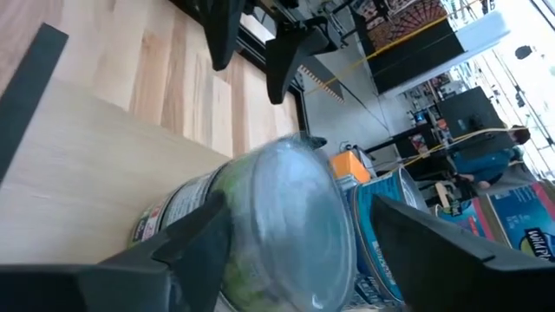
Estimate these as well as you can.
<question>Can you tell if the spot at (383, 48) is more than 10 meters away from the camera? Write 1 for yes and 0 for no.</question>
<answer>0</answer>
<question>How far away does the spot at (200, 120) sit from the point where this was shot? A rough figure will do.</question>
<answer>About 44 centimeters.</answer>
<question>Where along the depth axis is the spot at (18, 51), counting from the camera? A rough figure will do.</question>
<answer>About 27 centimeters.</answer>
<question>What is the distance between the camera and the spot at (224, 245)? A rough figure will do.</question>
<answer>About 9 centimeters.</answer>
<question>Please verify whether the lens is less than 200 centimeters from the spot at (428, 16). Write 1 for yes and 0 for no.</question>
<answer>0</answer>
